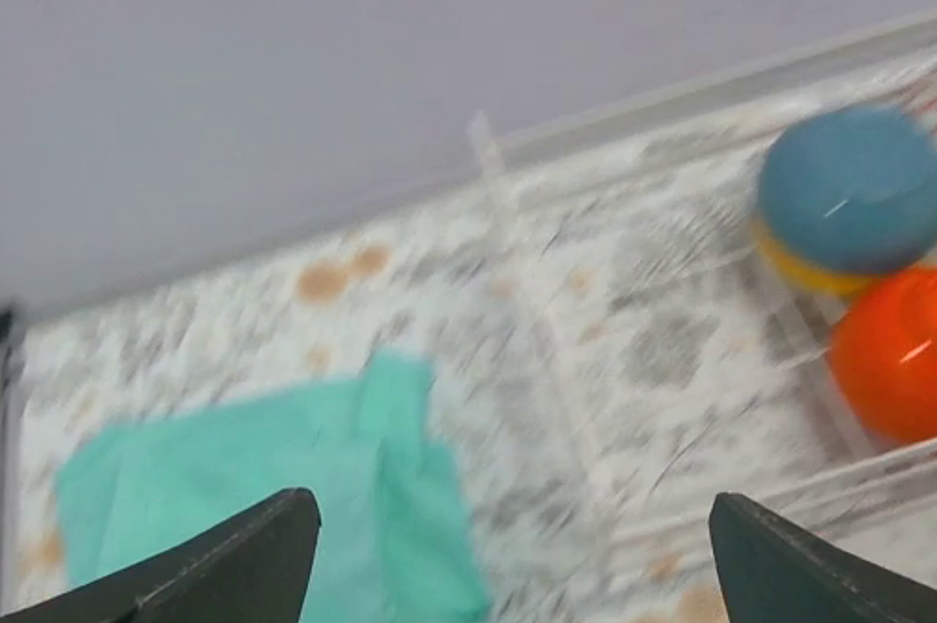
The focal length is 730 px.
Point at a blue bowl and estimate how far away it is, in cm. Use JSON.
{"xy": [855, 183], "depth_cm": 41.0}
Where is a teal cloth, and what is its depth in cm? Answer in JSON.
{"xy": [394, 612], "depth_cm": 39.6}
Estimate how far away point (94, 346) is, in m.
0.555
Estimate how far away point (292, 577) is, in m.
0.138
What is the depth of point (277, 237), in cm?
58.1
